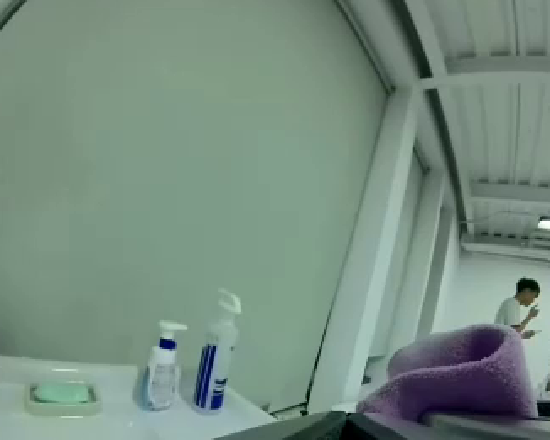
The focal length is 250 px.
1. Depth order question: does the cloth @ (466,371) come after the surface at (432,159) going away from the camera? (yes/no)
no
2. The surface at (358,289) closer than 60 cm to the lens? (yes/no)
no
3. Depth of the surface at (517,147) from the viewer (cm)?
It's 178.5 cm away.
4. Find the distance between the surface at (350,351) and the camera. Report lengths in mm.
That's 1138 mm.
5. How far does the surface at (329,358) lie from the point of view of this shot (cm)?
118.5 cm.
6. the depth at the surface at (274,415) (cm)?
Close to 97.2 cm.
